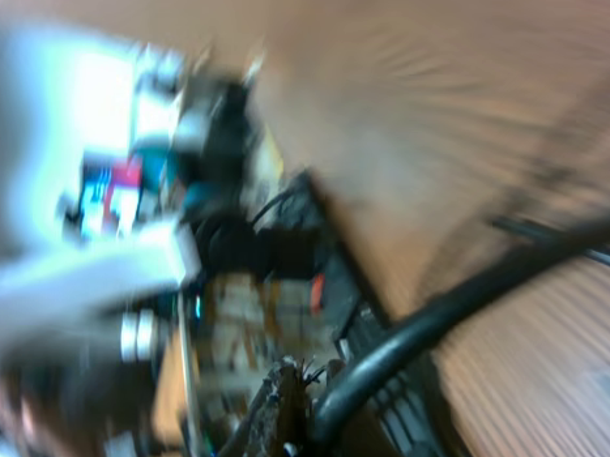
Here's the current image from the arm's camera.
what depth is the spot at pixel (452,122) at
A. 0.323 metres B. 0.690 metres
A.

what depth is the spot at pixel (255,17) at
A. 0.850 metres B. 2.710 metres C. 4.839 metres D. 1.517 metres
A.

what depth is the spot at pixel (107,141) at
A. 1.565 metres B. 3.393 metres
B.

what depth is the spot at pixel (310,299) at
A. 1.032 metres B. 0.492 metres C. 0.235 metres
B.

